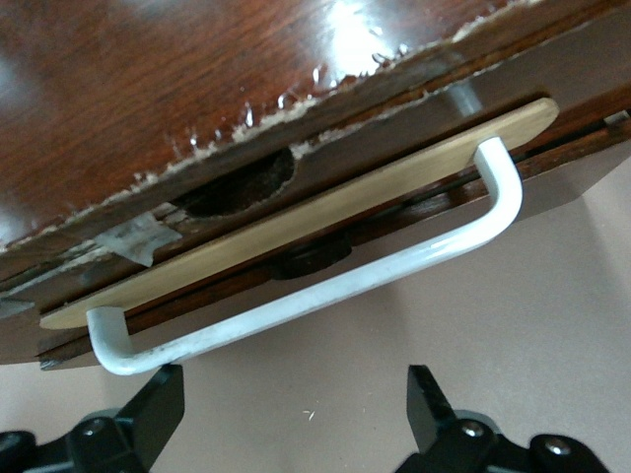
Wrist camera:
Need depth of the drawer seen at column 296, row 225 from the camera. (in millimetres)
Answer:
about 131 millimeters
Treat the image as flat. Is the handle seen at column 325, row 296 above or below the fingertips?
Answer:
above
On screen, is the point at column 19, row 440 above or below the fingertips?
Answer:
below
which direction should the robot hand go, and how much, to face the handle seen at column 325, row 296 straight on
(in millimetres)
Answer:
right 13 millimeters / up 48 millimeters
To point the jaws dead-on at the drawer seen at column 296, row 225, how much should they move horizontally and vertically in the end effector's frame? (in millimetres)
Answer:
right 3 millimeters / up 70 millimeters
